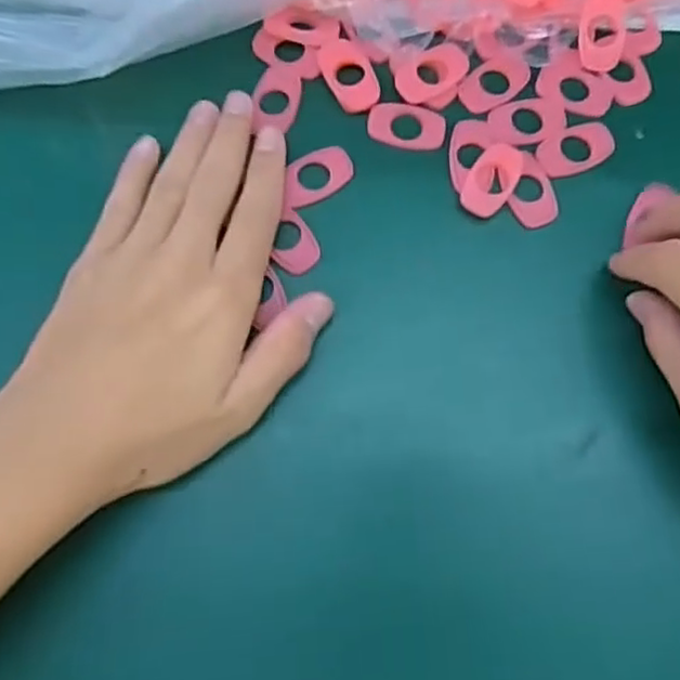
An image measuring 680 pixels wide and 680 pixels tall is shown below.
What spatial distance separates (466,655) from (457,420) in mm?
96

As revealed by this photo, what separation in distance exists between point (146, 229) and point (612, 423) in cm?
19.3

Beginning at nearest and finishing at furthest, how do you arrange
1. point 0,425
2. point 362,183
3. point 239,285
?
1. point 0,425
2. point 239,285
3. point 362,183

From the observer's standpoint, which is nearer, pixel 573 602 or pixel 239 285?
pixel 239 285

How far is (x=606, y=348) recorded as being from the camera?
0.286m

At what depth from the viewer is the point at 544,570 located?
30.0 centimetres

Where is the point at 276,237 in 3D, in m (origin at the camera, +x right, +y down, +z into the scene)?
(-0.025, -0.041, 0.289)

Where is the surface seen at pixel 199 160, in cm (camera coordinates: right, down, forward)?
(-5.5, -7.1, 28.7)

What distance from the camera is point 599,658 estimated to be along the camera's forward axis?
0.301 meters

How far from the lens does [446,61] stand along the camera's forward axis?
302mm

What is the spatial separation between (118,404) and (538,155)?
189 millimetres

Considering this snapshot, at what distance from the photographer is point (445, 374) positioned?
0.963ft

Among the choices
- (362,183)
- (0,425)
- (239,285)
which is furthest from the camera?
(362,183)

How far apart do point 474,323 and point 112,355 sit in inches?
5.40

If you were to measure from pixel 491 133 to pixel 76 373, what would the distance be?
0.185 meters

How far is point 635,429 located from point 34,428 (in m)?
0.214

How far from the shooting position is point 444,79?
0.302 metres

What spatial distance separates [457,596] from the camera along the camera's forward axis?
30.6 centimetres

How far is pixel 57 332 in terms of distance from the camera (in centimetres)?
26.0

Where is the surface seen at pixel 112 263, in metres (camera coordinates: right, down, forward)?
(-0.084, -0.029, 0.274)

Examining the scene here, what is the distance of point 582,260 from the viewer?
29.0cm

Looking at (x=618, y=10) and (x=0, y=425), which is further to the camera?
(x=618, y=10)
